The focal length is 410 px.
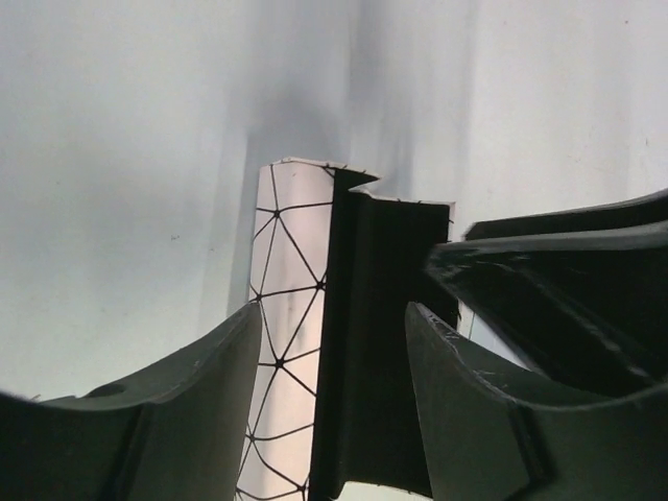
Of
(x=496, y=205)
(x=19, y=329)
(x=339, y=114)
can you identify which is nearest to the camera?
(x=19, y=329)

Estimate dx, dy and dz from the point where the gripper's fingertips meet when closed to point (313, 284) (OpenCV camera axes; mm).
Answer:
(-8, -5, 20)

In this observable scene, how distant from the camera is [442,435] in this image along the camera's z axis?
97 millimetres

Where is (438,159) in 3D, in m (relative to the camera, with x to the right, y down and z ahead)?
(0.065, -0.061, 0.263)

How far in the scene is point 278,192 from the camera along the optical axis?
0.567 ft

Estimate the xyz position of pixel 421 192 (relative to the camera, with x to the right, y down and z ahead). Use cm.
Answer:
(5.2, -3.8, 25.3)

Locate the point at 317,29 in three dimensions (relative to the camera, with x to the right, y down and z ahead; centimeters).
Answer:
(-1.0, -11.1, 20.1)

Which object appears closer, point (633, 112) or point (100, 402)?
point (100, 402)

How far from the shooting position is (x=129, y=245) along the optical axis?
0.153 m

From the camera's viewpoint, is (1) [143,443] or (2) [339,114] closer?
(1) [143,443]

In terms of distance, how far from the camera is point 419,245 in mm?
223

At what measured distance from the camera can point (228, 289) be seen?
0.581ft

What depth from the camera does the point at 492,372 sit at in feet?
0.272

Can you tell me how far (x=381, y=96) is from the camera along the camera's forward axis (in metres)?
0.230

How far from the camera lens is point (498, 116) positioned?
0.998 ft

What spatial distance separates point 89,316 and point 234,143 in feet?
0.292

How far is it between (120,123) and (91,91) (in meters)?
0.013

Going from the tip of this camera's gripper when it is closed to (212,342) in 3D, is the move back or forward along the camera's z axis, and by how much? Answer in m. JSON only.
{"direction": "back", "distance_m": 0.047}

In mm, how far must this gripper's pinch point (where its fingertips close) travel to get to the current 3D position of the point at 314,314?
22

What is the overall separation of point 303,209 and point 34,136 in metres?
0.095

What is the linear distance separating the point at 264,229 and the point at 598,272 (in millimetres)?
124

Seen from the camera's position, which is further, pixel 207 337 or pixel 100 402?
pixel 207 337

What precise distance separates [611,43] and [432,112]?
322 millimetres

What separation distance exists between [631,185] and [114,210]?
1.829 ft

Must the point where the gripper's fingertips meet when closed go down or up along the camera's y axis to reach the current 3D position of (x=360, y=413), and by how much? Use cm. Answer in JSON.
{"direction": "down", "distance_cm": 6.6}

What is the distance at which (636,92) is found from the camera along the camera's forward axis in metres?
0.487

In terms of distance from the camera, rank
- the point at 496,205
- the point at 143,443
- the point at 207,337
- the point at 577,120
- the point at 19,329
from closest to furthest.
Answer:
the point at 143,443 → the point at 207,337 → the point at 19,329 → the point at 496,205 → the point at 577,120
